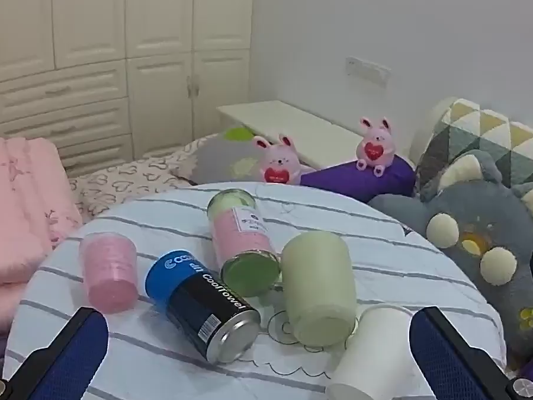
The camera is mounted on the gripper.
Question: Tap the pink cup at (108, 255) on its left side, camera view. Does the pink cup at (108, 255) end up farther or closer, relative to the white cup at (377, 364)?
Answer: Closer.

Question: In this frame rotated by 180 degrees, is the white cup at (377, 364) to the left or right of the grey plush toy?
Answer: Right.

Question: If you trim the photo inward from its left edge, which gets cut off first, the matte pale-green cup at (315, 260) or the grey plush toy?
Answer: The matte pale-green cup.

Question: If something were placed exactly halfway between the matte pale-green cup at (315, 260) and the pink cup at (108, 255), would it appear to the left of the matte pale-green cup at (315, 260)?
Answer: Yes.

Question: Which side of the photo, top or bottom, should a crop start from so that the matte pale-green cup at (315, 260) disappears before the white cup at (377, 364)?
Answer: Top.

